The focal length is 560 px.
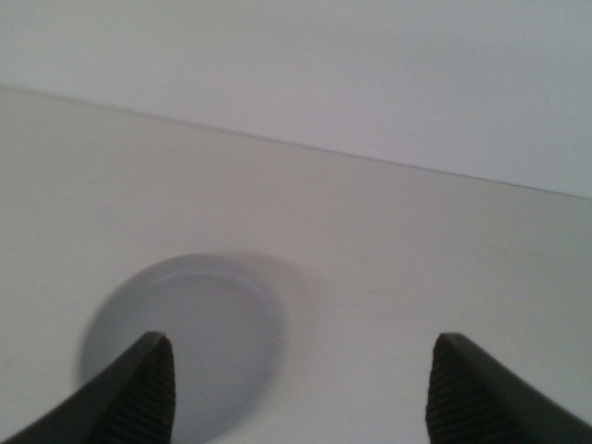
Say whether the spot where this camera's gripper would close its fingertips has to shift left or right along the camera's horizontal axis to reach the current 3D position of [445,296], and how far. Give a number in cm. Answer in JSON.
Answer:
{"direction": "right", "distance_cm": 13.7}

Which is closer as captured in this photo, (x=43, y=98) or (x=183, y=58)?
(x=183, y=58)

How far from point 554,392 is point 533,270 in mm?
119

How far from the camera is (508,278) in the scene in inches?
20.91

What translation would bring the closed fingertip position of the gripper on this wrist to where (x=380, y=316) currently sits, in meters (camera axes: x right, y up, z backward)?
(0.076, -0.054, -0.396)

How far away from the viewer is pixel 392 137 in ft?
2.000

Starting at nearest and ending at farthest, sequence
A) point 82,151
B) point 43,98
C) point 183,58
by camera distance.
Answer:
point 183,58, point 82,151, point 43,98

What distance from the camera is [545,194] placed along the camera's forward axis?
0.592 meters

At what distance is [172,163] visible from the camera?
2.196 feet

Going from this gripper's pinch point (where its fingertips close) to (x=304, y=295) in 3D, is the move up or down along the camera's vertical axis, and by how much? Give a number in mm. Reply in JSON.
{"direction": "down", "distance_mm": 38}

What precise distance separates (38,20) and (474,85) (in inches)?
19.74

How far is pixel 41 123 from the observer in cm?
74.4

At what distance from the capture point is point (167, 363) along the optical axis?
10.7 centimetres

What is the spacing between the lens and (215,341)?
509mm

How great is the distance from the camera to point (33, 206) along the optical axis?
2.115ft

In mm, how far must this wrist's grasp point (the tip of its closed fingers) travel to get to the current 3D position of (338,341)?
392

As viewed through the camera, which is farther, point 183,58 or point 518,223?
point 183,58

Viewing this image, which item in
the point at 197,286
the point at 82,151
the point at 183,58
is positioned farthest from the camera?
the point at 82,151

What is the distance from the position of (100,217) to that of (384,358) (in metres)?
0.350

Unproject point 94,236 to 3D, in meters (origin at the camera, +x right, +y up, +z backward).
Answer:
(-0.223, -0.016, -0.607)

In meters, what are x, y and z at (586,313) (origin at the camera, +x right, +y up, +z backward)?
(0.252, -0.080, -0.501)

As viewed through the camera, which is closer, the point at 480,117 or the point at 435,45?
the point at 435,45

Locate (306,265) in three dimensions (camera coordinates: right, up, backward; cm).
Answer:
(1.0, -4.4, -55.7)

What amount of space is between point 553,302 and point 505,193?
13.4cm

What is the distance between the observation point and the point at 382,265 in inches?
21.65

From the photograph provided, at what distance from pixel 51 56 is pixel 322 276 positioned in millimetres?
452

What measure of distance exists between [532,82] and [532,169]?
10.6 cm
